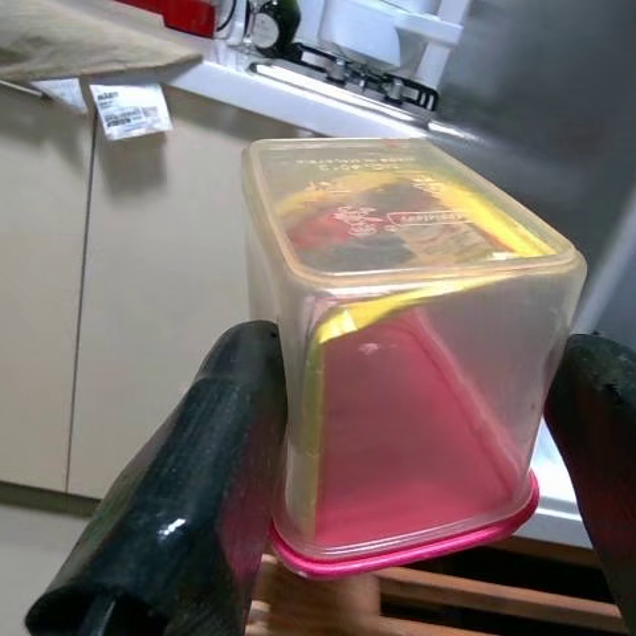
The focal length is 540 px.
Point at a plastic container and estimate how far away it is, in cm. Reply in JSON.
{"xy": [419, 292], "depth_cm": 8.1}
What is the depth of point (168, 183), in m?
0.645
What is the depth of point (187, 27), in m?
0.888
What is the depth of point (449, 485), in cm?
10.0
